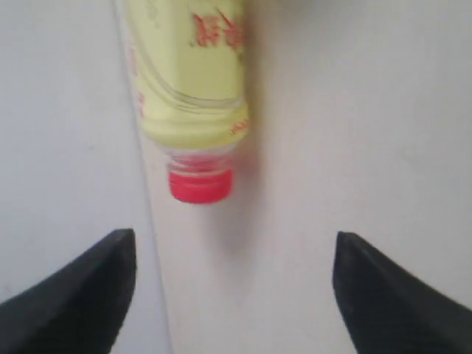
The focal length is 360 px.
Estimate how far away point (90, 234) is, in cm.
31.5
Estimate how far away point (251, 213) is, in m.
0.255
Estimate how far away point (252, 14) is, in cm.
21.1
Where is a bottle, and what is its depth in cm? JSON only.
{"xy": [187, 51], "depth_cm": 16.9}
